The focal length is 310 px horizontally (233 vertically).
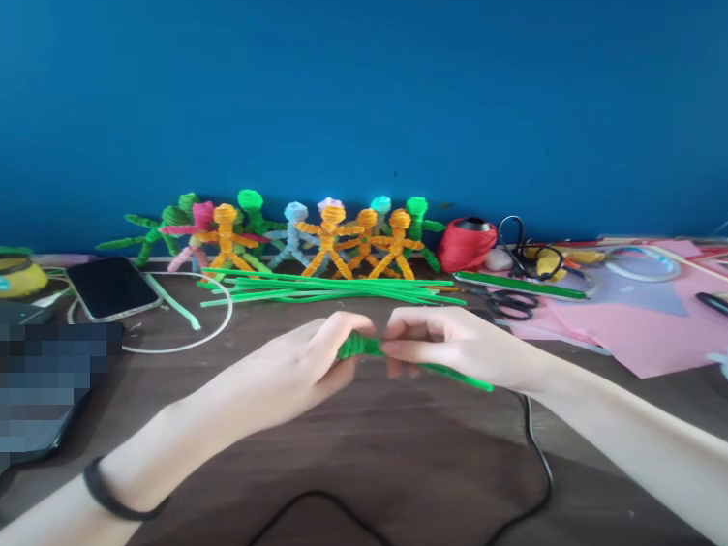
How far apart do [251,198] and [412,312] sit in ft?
0.892

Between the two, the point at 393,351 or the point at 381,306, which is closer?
the point at 393,351

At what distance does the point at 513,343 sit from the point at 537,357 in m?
0.016

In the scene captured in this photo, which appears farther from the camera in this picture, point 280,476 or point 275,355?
point 280,476

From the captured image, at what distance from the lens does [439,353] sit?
7.81 inches

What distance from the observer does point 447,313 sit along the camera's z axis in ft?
0.717

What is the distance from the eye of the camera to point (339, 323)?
19.0 centimetres

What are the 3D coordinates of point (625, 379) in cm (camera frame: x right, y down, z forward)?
(25.8, 14.2, 31.4)

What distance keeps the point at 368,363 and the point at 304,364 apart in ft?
0.181

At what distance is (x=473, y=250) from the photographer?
0.418 metres

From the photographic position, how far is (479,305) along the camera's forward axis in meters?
0.391

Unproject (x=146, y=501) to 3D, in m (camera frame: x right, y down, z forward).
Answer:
(-0.109, 0.153, 0.137)

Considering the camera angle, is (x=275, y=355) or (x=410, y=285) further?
(x=410, y=285)

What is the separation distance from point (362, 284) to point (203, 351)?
0.207 metres

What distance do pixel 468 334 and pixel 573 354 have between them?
0.210 m

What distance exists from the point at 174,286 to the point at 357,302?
0.772 ft

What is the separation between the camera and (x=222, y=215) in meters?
0.355

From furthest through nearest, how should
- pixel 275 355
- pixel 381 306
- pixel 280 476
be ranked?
pixel 381 306 > pixel 280 476 > pixel 275 355

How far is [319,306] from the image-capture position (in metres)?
0.375

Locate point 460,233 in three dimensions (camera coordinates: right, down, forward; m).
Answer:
(0.121, -0.065, 0.406)

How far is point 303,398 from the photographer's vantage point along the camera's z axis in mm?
176

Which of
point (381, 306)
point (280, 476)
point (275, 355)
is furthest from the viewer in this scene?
point (381, 306)

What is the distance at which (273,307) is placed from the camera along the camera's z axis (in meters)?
0.368
